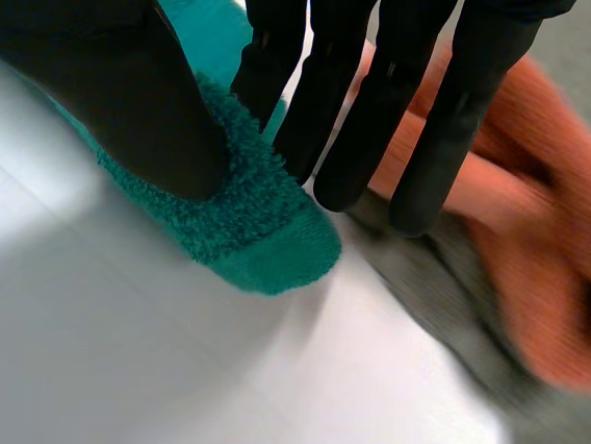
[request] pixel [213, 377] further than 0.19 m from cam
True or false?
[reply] false
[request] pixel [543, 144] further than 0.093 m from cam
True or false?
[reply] true
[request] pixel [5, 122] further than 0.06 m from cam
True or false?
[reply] true
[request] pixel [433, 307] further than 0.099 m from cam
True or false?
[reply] true
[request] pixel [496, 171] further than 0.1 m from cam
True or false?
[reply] true
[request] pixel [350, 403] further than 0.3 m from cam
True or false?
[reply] false
